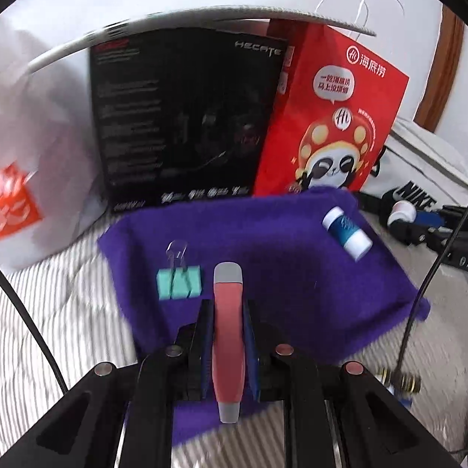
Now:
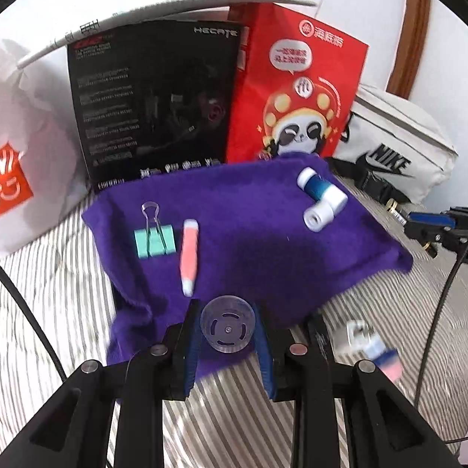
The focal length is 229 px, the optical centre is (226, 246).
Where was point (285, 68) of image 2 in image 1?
[327, 97]
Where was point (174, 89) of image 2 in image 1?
[207, 109]
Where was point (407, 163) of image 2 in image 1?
[433, 202]
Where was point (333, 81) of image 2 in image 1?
[371, 113]
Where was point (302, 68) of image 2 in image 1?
[343, 98]
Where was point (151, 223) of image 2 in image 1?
[172, 258]
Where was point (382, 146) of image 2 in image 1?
[411, 184]
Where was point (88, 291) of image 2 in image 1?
[102, 328]
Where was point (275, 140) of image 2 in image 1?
[307, 174]
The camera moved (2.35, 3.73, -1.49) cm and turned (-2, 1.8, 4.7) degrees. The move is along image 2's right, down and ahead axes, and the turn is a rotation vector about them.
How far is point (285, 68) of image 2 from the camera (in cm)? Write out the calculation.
In image 1: (327, 97)
Lens distortion: too large to triangulate
Depth ≈ 23.3 cm
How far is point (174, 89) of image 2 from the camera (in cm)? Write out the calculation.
In image 1: (207, 109)
Lens distortion: too large to triangulate
Depth ≈ 22.5 cm
